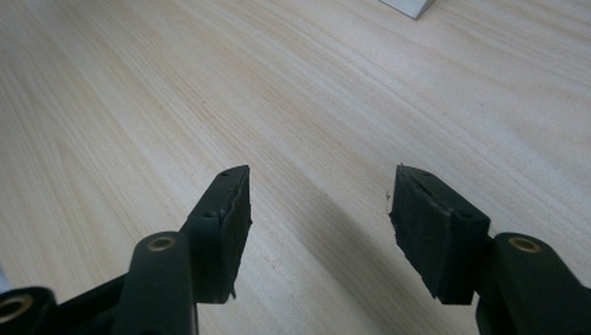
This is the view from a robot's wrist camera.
How much distance separates the camera from pixel (233, 127)? [mm]
Answer:
about 167mm
From pixel (266, 102), how far is pixel (68, 60)? [mm]
Answer:
about 162mm
Depth of pixel (67, 304) from the viewer? [mm]
Answer:
about 58mm
I'm wondering how far pixel (96, 126) is from pixel (325, 191). [mm]
Answer:
about 154mm
Could you estimate how far pixel (325, 191) is from the camera? [mm]
Answer:
about 144mm
Work out how far pixel (96, 126) is from the camera's viewpoint. [mm]
Answer:
about 192mm
What's the distance between pixel (233, 127) and pixel (287, 198)? [mm]
Answer:
about 52mm
From where the camera is, is pixel (287, 198) the more distant one compared to pixel (68, 60)? (Y/N)
Answer:
N
